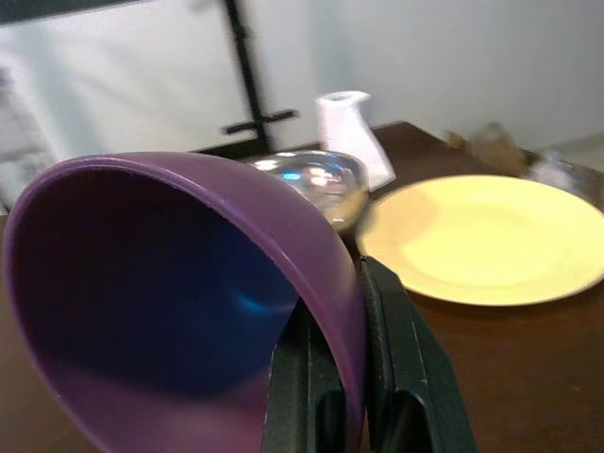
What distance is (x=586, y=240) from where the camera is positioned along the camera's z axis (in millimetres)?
305

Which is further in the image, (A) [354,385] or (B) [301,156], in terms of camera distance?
(B) [301,156]

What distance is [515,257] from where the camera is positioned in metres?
0.320

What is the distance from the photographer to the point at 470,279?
313 mm

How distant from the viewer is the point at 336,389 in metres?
0.064

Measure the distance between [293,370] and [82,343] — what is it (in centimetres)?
6.7

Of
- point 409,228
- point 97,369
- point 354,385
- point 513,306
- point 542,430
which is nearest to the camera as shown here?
point 354,385

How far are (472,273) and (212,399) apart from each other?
0.259 m

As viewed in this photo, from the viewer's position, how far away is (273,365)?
2.69 inches

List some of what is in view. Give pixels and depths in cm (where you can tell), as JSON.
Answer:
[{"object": "purple cup", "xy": [179, 293]}, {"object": "yellow plate", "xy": [482, 235], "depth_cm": 35.6}]

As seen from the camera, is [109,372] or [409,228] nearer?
[109,372]

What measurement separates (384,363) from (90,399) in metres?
0.082

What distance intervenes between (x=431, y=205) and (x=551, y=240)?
12.1 centimetres

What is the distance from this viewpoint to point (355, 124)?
51.5 cm

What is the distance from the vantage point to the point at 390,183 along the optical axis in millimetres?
497

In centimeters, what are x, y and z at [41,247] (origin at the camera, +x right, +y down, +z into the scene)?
(-5.6, 0.6, 8.2)

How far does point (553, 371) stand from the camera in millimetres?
233

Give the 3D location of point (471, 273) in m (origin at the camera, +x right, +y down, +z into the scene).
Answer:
(0.142, 0.043, 0.319)
